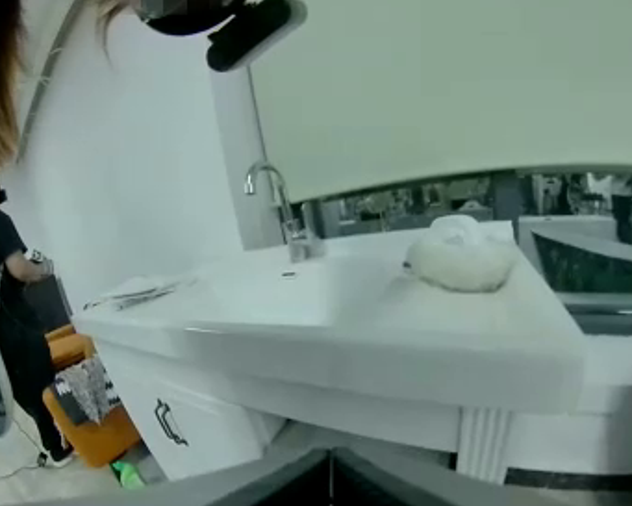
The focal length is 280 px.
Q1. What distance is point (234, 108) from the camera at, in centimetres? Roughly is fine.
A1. 95 cm

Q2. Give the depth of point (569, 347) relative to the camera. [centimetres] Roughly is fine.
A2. 12 cm

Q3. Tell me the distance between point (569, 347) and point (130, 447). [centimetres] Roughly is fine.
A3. 143 cm

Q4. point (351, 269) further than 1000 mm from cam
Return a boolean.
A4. False

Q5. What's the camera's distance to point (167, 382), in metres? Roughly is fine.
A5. 0.46 m

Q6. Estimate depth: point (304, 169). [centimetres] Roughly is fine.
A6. 97 cm

